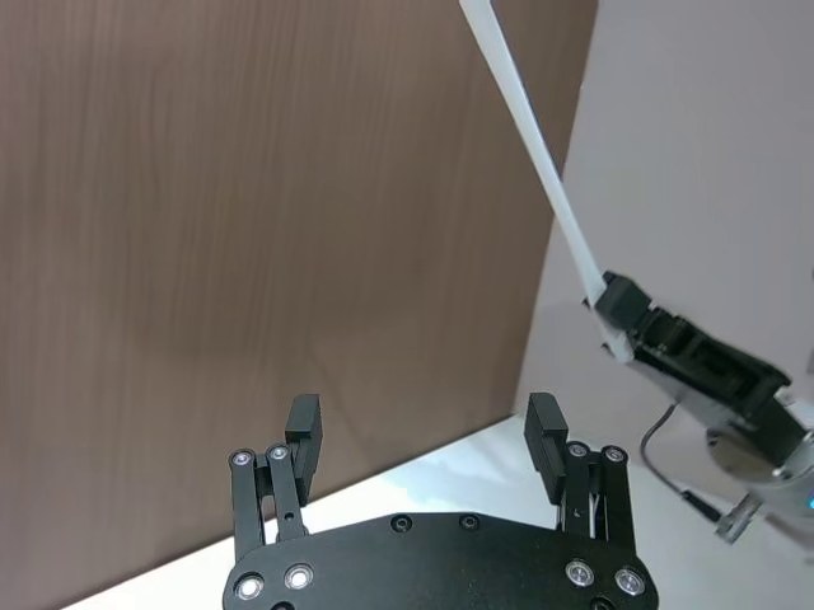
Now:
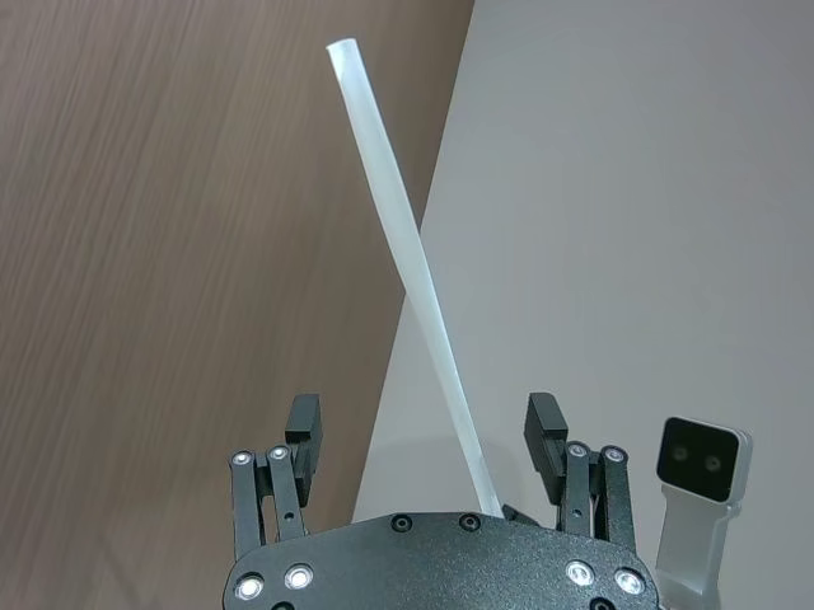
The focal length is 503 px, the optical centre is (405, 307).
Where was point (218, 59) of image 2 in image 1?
out of view
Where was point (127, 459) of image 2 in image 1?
[318, 289]
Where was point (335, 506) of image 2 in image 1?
[500, 358]
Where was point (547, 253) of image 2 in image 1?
[735, 82]
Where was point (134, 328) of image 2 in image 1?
[310, 180]
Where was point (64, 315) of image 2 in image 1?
[258, 168]
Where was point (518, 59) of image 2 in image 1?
out of view
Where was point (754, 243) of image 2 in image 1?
out of view
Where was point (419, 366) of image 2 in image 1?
[581, 226]
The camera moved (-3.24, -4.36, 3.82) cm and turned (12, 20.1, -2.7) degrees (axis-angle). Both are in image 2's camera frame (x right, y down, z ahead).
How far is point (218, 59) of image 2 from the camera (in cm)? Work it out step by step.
In image 1: out of view, so can't triangulate
Depth by eye ≈ 36.9 cm
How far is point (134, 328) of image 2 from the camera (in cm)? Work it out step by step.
In image 1: (310, 180)
Lens distortion: small
Without the rotation = (310, 180) rotated by (-12, -20.1, 2.7) degrees = (116, 270)
Parallax in y = 270 - 328 = -58 px
Pixels from centre = 270 - 307 = -37 px
Depth = (focal length · move down - pixels from centre · move ahead) / parallax = (503 · (-4.36) - (-37) · 3.82) / (-58) = (-2193.08 - (-141.34)) / (-58) = -2051.74 / (-58) = 35.4 cm
